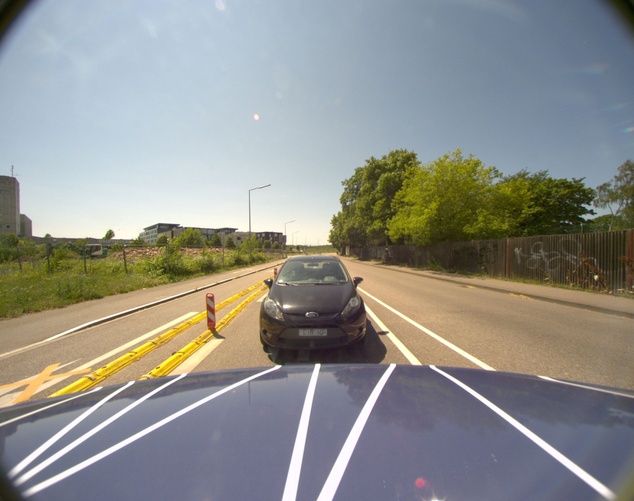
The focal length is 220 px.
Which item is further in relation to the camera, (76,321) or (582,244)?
(582,244)

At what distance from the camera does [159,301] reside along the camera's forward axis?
7705 mm

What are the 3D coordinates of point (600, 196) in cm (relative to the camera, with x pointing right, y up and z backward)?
(6182, 1231, -4881)

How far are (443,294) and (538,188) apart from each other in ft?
184

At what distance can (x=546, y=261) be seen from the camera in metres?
9.22

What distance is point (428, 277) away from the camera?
13672 mm

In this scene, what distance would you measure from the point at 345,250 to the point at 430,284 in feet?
169

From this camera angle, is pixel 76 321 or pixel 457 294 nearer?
pixel 76 321

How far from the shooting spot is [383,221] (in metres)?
22.8

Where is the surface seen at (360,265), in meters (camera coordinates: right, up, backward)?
(4.88, -1.43, -25.89)

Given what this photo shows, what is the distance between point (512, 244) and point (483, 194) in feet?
16.8

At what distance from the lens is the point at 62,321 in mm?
5576

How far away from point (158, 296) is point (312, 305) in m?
7.93

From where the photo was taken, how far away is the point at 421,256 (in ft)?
61.2

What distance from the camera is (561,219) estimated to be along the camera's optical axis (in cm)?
4294

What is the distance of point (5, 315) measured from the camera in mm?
5438

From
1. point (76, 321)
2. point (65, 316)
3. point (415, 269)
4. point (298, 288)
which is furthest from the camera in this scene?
point (415, 269)

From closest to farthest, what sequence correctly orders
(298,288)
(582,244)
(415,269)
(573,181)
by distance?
(298,288) < (582,244) < (415,269) < (573,181)

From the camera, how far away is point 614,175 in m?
47.3

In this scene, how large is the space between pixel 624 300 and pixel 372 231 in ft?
64.1

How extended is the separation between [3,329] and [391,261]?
24742mm

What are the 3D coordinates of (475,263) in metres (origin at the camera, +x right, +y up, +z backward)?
(9.13, -0.63, -12.89)

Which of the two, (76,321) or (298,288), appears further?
(76,321)
